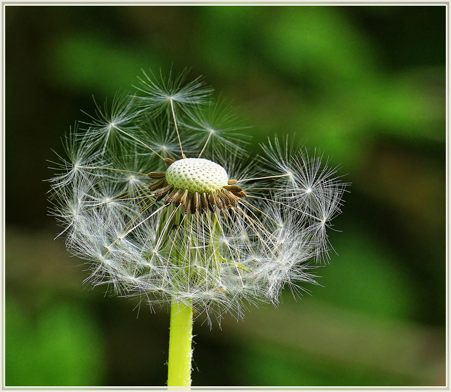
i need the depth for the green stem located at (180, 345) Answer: Looks like 10.5 centimetres.
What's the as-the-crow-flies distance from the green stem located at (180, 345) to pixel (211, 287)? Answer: ~1.4 centimetres
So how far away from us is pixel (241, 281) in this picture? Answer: I'd say 11.8 centimetres.
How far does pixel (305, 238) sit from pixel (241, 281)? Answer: About 1.4 centimetres apart.
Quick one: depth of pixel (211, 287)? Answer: The depth is 11.5 centimetres.
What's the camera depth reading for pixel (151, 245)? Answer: Roughly 12.0 centimetres from the viewpoint.
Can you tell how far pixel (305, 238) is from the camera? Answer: About 12.3 centimetres from the camera.
